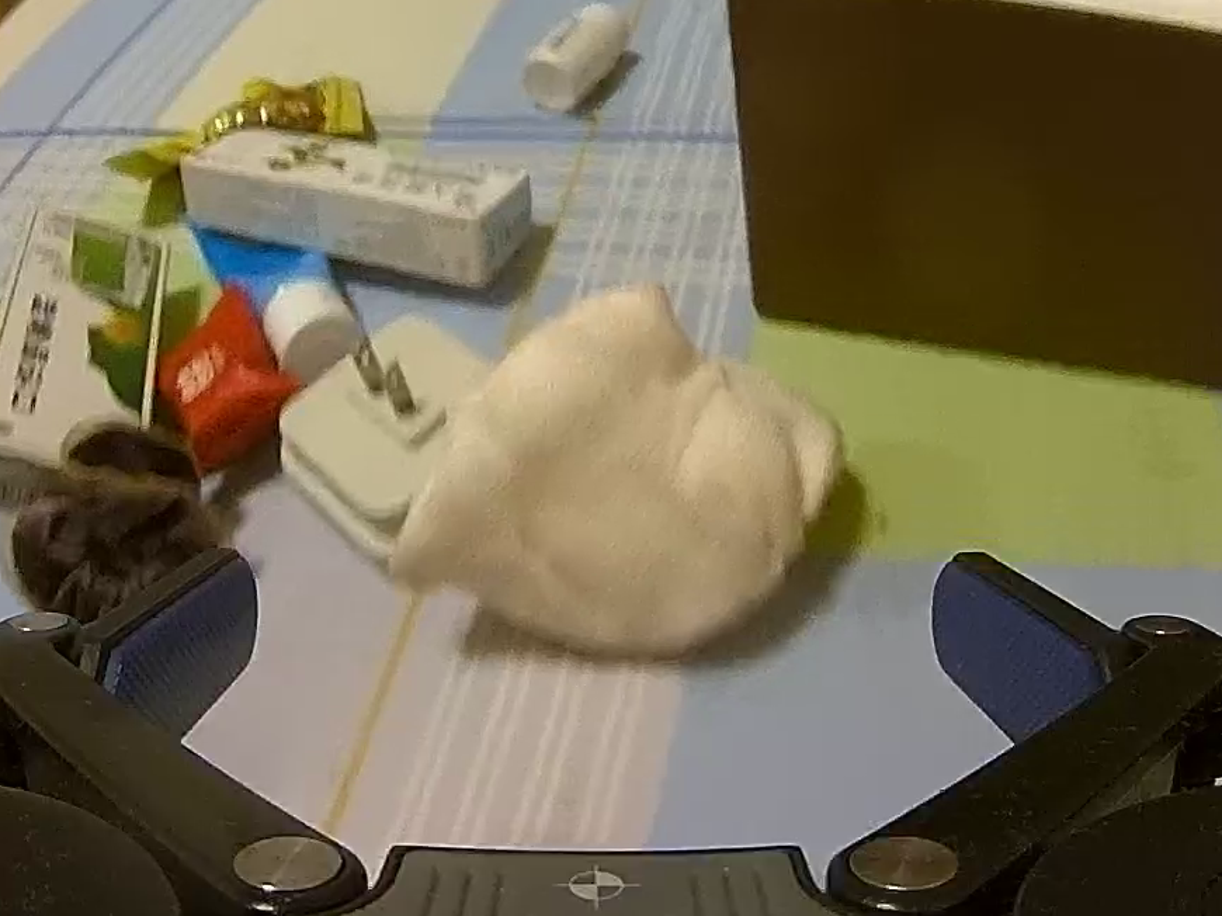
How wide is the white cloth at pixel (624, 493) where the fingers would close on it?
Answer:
0.083 m
